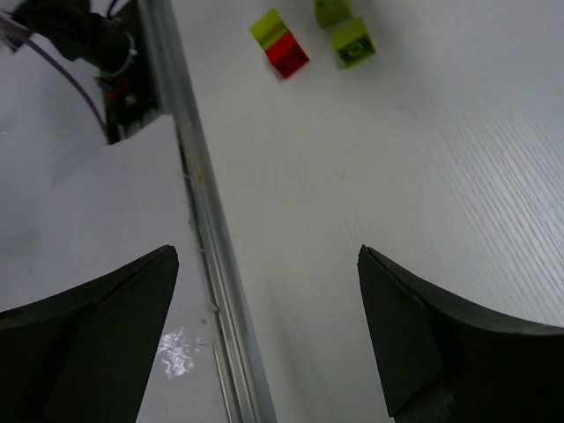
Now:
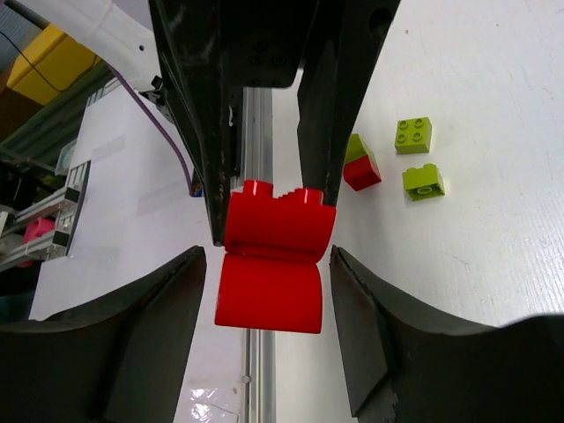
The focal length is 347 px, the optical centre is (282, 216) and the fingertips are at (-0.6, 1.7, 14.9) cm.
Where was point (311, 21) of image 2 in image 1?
out of view
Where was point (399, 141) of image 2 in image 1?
[319, 10]
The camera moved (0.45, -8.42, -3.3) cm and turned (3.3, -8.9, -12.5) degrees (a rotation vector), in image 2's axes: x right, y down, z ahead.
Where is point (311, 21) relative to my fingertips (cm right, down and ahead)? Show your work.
Same point in image 1: out of view, so can't triangulate
Estimated depth ≈ 13.7 cm
Right of the camera = (x - centre x) · depth / focal length = (311 - 282) · 13.7 / 347 = 1.1 cm
Down from the camera = (y - centre y) · depth / focal length = (21 - 216) · 13.7 / 347 = -7.7 cm
From the fingertips = (right, down, depth) - fingertips = (1.1, -7.7, 13.7) - (-0.6, 1.7, 14.9) = (1.7, -9.4, -1.2) cm
Between the fingers? no
